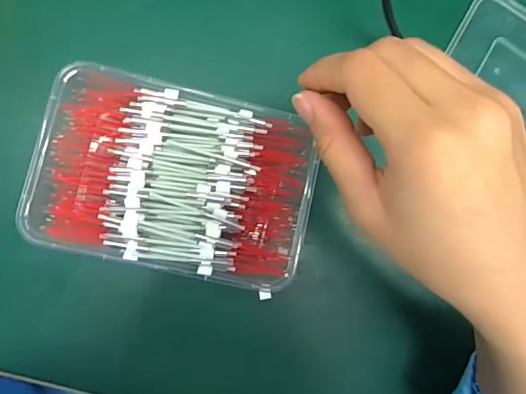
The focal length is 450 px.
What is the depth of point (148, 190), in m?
0.268
